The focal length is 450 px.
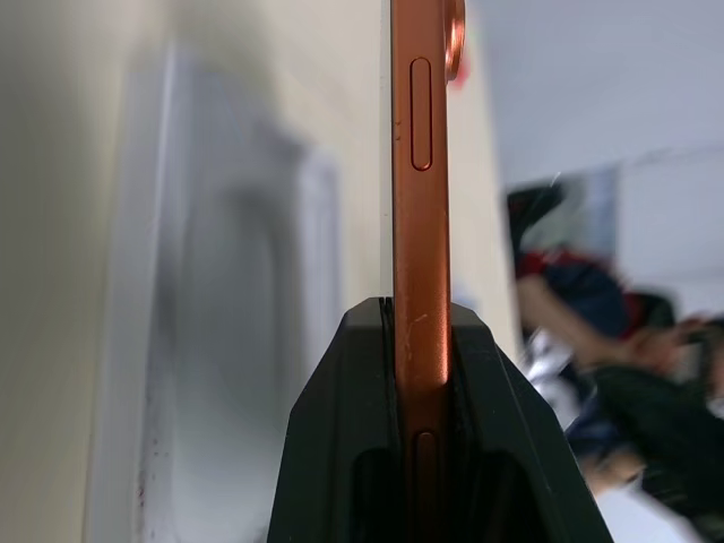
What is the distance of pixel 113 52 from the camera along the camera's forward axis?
148 millimetres

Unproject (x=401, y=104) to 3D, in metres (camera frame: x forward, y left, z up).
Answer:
(0.071, -0.006, 0.027)

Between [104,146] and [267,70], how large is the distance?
4.40 inches

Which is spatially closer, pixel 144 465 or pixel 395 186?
pixel 395 186

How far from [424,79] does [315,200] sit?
0.584ft

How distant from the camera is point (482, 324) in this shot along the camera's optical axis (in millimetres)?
81

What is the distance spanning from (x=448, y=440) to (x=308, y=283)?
0.549 ft

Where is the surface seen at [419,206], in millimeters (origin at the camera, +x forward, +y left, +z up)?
(69, -9, 10)

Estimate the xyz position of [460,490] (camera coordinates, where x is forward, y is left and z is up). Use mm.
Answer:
(61, -14, -30)

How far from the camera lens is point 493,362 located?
0.230 ft

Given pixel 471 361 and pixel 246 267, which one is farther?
pixel 246 267

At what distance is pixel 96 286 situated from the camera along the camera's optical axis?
0.130 metres

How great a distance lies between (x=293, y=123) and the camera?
0.239 metres

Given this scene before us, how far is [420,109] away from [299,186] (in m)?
0.169

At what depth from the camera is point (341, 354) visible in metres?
0.073

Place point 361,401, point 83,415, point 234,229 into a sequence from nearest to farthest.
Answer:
point 361,401
point 83,415
point 234,229

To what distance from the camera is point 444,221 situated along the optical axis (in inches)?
2.72

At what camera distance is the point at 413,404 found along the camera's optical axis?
0.214 ft

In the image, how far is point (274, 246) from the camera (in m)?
0.209

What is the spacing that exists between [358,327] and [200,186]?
0.119 meters

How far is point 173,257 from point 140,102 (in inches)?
2.19

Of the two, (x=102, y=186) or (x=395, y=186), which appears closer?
(x=395, y=186)

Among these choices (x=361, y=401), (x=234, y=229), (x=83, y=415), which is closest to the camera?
(x=361, y=401)
